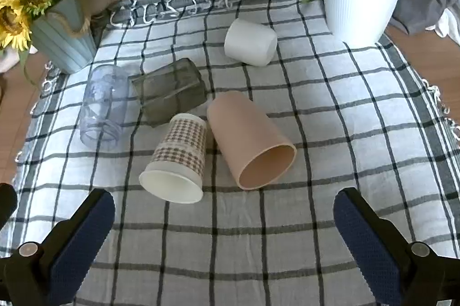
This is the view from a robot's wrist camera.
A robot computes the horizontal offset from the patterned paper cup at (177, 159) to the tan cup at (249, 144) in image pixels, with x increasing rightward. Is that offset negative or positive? positive
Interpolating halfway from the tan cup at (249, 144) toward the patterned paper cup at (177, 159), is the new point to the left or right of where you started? left
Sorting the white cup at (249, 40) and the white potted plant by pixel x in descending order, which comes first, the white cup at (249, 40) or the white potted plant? the white potted plant
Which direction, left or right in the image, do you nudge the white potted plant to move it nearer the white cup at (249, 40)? left
